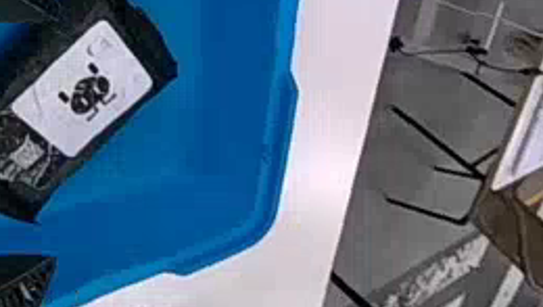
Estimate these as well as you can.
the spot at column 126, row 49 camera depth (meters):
0.233
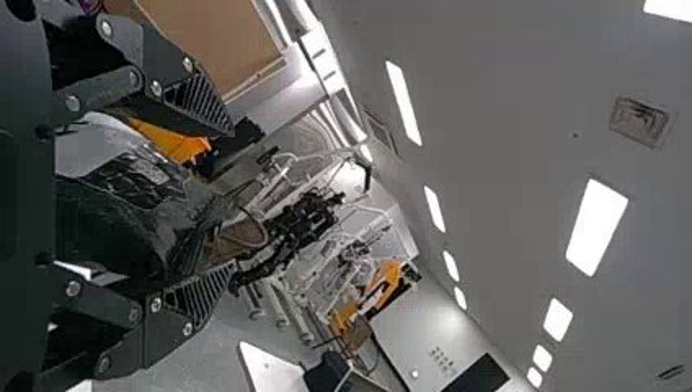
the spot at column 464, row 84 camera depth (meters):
3.054
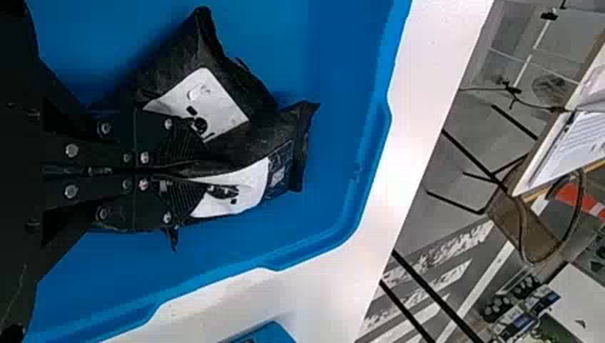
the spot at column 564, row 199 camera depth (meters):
3.851
